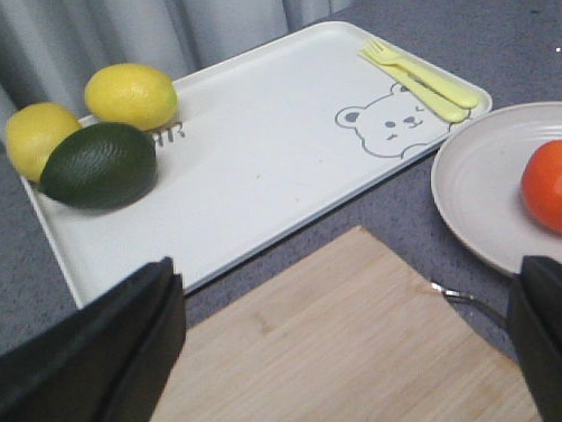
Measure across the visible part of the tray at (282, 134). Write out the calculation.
Physical size ≈ 34.0 cm
Edge pixels: (57, 260), (379, 71)
Apparent size = √((379 - 57)² + (260 - 71)²) = 373 px
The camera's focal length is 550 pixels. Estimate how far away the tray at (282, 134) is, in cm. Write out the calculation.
Distance = focal length × physical size / apparent size = 550 × 34.0 / 373 = 50.1 cm
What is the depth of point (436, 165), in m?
0.42
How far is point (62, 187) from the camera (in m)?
0.41
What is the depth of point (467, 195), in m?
0.42
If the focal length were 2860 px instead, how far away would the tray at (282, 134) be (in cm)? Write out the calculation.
Distance = focal length × physical size / apparent size = 2860 × 34.0 / 373 = 260.7 cm
